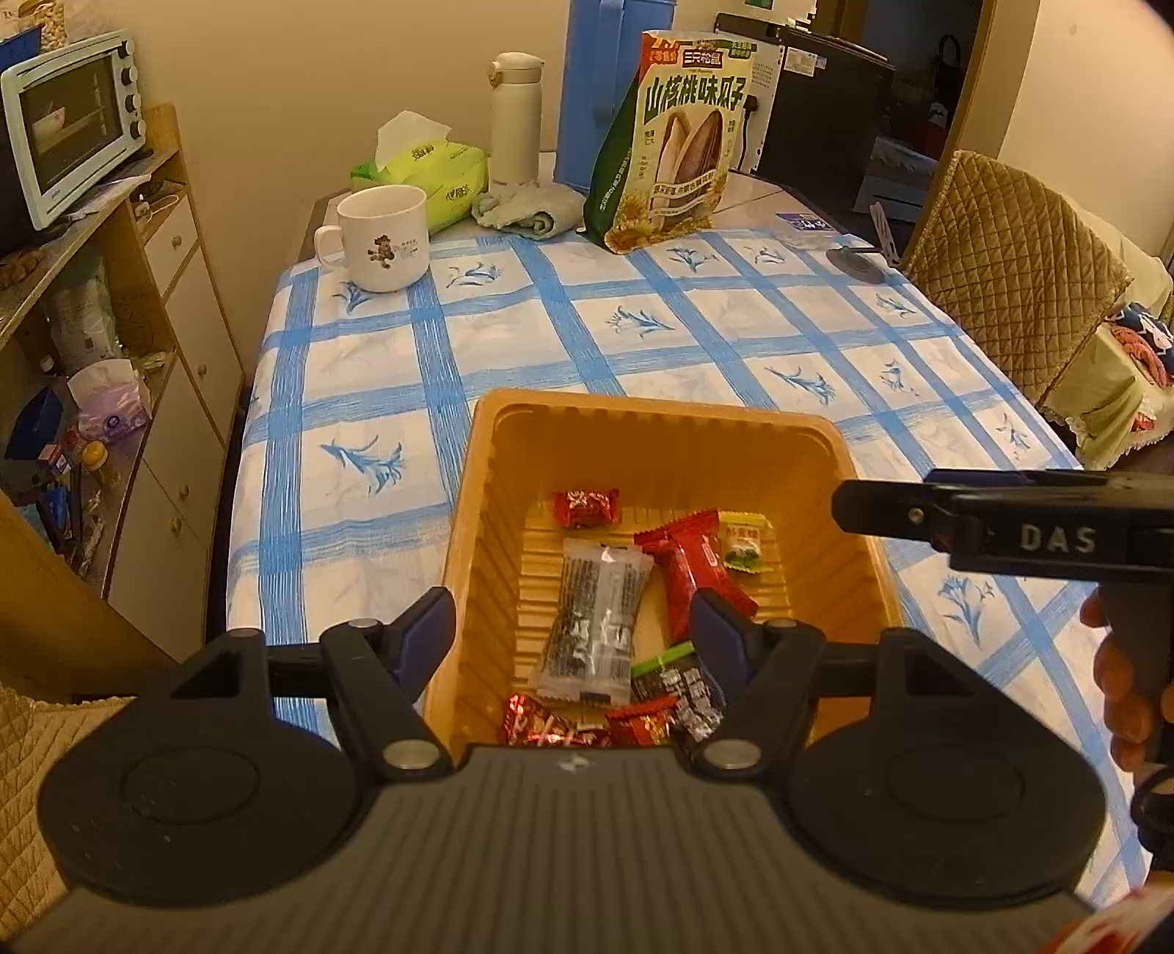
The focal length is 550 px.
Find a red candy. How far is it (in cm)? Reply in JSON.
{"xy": [577, 508], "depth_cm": 30.7}
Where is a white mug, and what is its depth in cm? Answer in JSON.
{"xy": [381, 227], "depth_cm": 41.8}
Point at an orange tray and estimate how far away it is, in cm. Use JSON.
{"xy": [674, 459], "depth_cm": 31.2}
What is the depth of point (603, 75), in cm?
49.3
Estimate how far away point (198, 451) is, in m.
0.946
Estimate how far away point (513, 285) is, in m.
0.490
